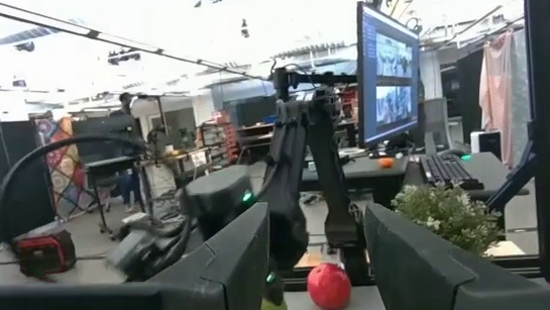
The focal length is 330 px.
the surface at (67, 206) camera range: 462.2 cm.
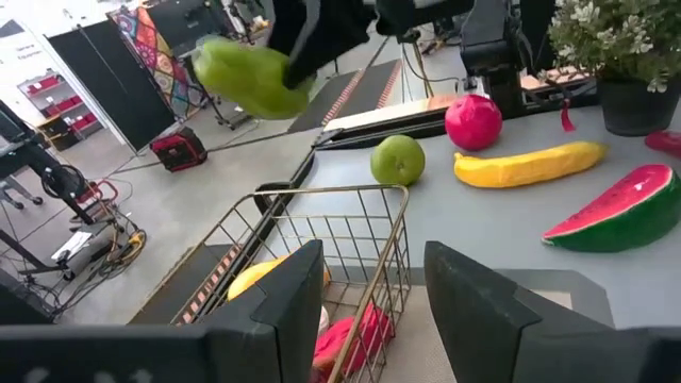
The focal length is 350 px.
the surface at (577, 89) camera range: 51.8 cm.
